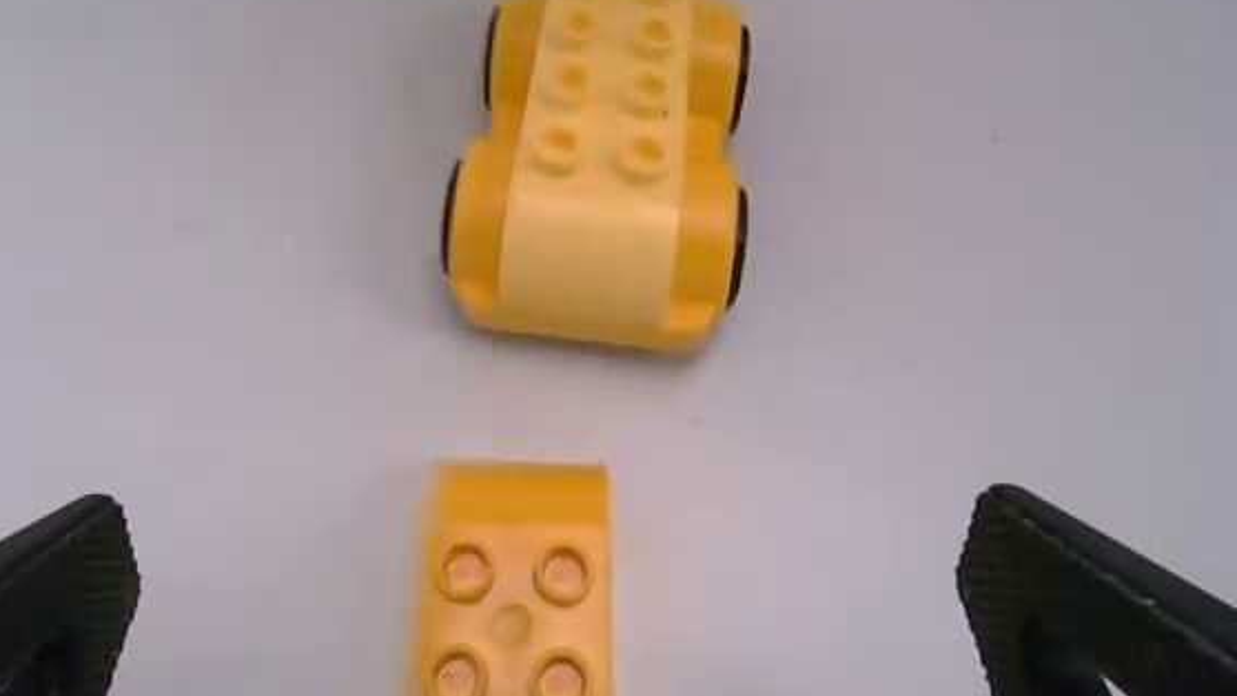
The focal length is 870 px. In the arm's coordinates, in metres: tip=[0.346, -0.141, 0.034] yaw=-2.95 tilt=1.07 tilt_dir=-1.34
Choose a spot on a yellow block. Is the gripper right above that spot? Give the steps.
Yellow block: at (513, 608)
Where the gripper would land: (572, 621)
Gap right in the picture ≈ -0.010 m
Gap up in the picture ≈ 0.002 m
Picture right, in the arm's axes = (cos(yaw), sin(yaw)) = (cos(-2.95), sin(-2.95)) = (-0.982, -0.190)
Picture up, in the arm's axes = (-sin(yaw), cos(yaw)) = (0.190, -0.982)
Move = gap right · picture right + gap up · picture up = -0.010 · (-0.982, -0.190) + 0.002 · (0.190, -0.982) = (0.010, 0.000) m
Target = tip + move = (0.346, -0.141) + (0.010, 0.000) = (0.356, -0.141) m
Distance to move = √(0.010² + 0.000²) = 0.010 m
Lined up (within 0.02 m)? 0.010 < 0.02, so yes
